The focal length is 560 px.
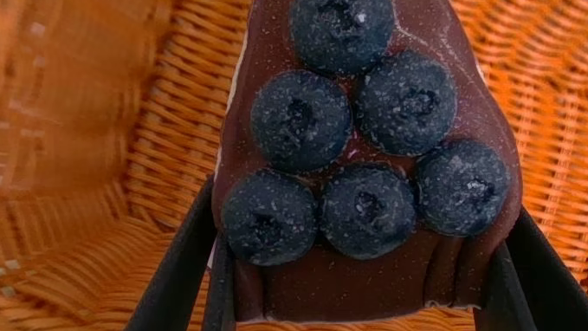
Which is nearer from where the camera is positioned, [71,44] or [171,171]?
[71,44]

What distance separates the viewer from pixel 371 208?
98 millimetres

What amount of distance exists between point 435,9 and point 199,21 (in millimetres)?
161

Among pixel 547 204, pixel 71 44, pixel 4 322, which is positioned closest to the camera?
pixel 4 322

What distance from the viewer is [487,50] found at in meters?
0.256

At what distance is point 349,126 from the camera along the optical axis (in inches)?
3.97

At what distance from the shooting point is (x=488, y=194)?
96mm

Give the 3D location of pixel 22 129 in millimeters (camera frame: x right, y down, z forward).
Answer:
(-87, -11, 181)

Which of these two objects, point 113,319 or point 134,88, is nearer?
point 113,319

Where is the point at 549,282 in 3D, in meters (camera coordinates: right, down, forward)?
(0.045, 0.021, 0.097)

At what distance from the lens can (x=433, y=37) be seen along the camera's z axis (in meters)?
0.105

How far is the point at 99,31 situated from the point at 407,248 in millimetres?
155

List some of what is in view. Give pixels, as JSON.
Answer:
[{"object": "chocolate cake slice", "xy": [360, 126]}]

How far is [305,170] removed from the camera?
0.102 metres

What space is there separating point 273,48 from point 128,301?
0.112 metres

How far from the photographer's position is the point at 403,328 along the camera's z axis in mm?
223

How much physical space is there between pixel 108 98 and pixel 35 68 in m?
0.043

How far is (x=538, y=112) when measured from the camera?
263mm
